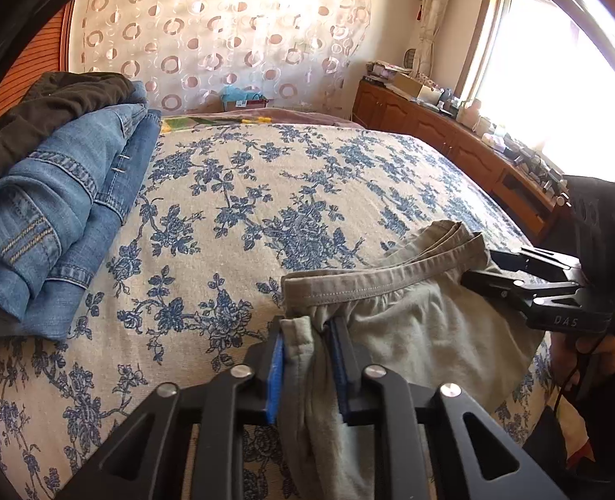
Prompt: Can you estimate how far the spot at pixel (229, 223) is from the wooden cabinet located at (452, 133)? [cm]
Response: Close to 157 centimeters.

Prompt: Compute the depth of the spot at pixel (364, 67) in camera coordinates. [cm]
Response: Somewhere near 173 centimeters.

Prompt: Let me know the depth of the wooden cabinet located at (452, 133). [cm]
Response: It's roughly 121 centimeters from the lens.

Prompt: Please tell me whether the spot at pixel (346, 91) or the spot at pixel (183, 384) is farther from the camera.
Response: I'd go with the spot at pixel (346, 91).

